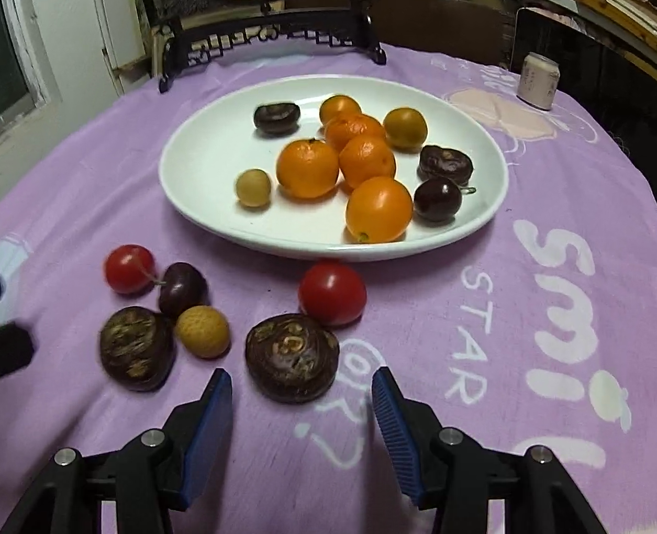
> is the spot at pixel <353, 485> behind the white plate at <203, 160> depth-wise
Yes or no?
no
> The spot at pixel <85, 322> or the spot at pixel <402, 465>: which one is nearer the camera?
the spot at pixel <402, 465>
> What's the distance to the spot at pixel <203, 338> from the camera position?
5.1 inches
> Ranking the spot at pixel <457, 444> and the spot at pixel <290, 67> by distance from the camera, which comes out farther?
the spot at pixel <290, 67>
> Please tell me the depth of the spot at pixel <330, 171> as seen from the camera.
7.6 inches
